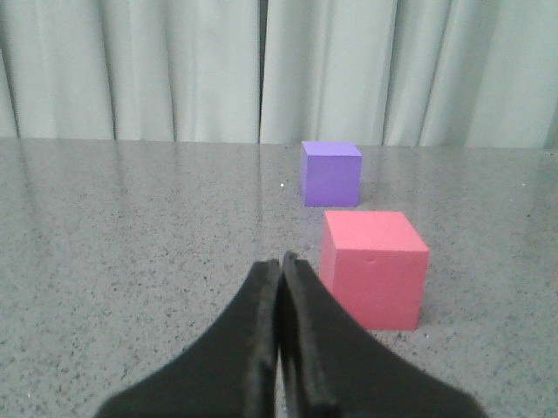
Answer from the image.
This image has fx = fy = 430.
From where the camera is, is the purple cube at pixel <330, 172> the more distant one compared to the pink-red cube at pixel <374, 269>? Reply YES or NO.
YES

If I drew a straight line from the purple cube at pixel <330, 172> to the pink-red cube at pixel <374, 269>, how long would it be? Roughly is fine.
8 in

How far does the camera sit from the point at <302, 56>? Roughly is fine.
27 in

